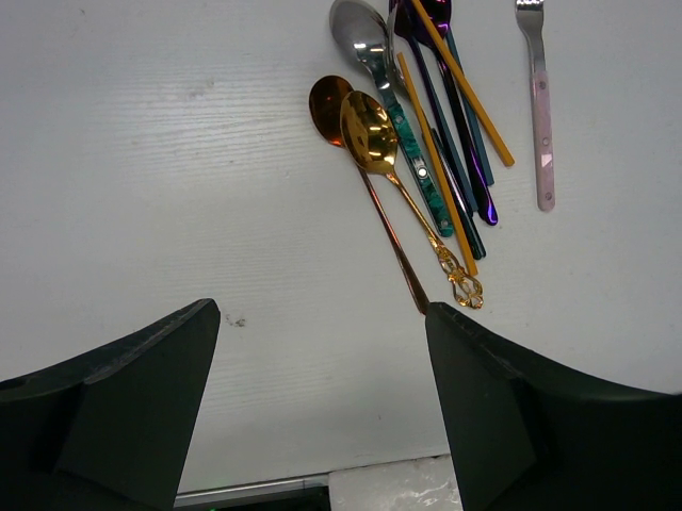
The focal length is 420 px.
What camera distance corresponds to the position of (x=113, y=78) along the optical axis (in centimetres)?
31.8

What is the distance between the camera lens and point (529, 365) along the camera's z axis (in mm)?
87

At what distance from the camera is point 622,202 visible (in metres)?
0.361

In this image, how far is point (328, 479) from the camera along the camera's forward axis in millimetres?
352

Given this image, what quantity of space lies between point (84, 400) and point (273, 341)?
273 mm

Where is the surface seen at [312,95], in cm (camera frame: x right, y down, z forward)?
(-1.8, -12.5, 31.2)

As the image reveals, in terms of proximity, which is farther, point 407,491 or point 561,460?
point 407,491

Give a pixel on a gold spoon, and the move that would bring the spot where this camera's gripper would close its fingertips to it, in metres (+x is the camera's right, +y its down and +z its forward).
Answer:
[369,129], offset (0.030, -0.117, 0.164)

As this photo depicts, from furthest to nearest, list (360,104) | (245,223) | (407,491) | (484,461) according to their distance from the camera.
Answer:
(407,491)
(245,223)
(360,104)
(484,461)

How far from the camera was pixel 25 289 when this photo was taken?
0.321 meters

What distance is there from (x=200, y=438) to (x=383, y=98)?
31.3cm

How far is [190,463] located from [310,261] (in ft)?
0.639

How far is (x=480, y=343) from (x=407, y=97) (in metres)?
0.282

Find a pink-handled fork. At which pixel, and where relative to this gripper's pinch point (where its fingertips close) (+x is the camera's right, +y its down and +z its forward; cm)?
[544, 117], offset (17.8, -13.7, 19.4)

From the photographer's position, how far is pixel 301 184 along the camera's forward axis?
1.101 feet

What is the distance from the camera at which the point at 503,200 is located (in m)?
0.351

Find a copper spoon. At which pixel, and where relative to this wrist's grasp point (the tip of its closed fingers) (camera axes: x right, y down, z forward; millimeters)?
(328, 101), offset (0, -137, 161)

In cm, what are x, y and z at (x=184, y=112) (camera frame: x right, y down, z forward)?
(-11.9, -11.8, 32.4)

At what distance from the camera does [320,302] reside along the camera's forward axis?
1.125 ft

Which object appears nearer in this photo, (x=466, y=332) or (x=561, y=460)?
(x=561, y=460)
